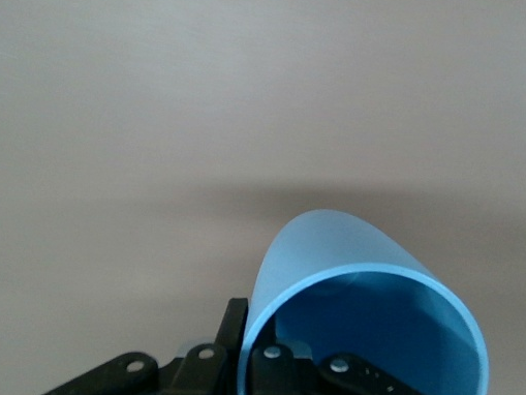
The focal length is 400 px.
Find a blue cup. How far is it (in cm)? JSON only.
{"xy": [341, 290], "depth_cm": 23.4}
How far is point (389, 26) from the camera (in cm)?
34.1
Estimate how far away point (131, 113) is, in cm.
34.9
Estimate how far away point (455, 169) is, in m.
0.365
